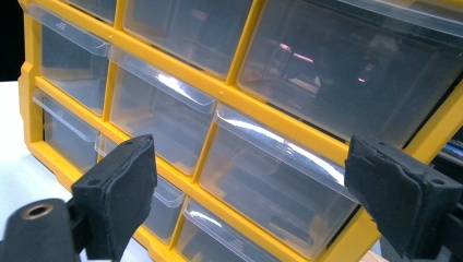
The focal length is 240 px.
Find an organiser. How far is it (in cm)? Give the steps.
Location: (271, 178)
Opposite edges: (214, 139), (341, 224)
Size in pixels = √((341 − 214)² + (224 − 139)²) = 153 px
Actual size ≈ 11.0 cm
Depth = focal length × actual size ÷ size in pixels = 240 × 11.0 ÷ 153 = 17.3 cm
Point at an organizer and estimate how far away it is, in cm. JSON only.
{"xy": [357, 73], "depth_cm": 13.7}
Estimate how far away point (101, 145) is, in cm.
25.1
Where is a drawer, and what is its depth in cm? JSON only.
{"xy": [74, 51], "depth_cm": 24.5}
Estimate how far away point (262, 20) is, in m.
0.155
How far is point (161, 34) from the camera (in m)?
0.195
